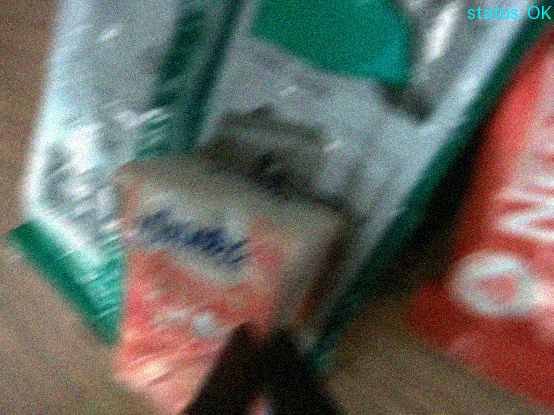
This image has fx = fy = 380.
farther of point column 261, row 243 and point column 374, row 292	point column 374, row 292
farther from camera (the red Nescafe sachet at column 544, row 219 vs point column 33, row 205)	point column 33, row 205
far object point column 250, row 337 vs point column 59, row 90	point column 59, row 90
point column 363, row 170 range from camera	85 mm
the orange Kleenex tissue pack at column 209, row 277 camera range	88 mm
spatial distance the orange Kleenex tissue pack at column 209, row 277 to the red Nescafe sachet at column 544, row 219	69 mm
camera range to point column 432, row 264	96 mm
